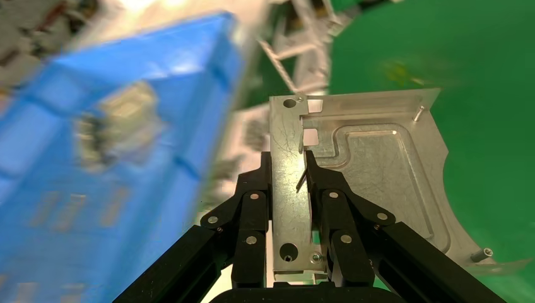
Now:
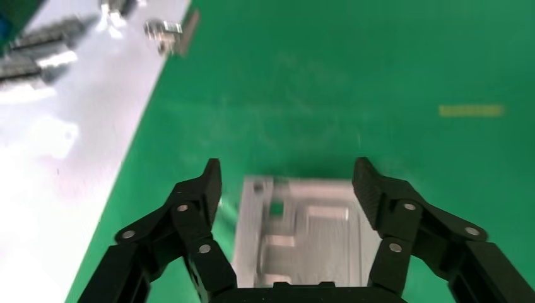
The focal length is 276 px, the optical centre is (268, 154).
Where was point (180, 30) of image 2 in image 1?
hidden
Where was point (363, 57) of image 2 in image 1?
[457, 185]
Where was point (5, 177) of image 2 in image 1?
hidden
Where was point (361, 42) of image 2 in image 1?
[453, 173]
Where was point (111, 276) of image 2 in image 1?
on the gripper
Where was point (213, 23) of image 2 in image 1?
hidden
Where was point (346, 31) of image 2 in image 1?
hidden
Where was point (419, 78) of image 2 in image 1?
[508, 200]
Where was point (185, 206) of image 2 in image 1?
on the gripper
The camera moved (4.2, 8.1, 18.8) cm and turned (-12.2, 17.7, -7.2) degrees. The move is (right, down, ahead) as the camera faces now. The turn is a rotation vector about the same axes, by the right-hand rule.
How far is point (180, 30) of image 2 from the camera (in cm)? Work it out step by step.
Match in image 1: hidden, so can't triangulate
Estimated depth ≈ 35.3 cm
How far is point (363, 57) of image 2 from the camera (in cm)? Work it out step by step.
Match in image 1: (457, 185)
Lens distortion: small
Without the rotation = (457, 185) rotated by (12.2, -17.7, 7.2) degrees = (349, 141)
Disparity in y = 141 - 57 = 84 px
Pixels from centre = 141 - 154 = -13 px
Depth = (focal length * move down - pixels from centre * move ahead) / disparity = (276 * 8.1 - (-13) * 18.8) / 84 = (2235.6 - (-244.4)) / 84 = 2480 / 84 = 29.5 cm
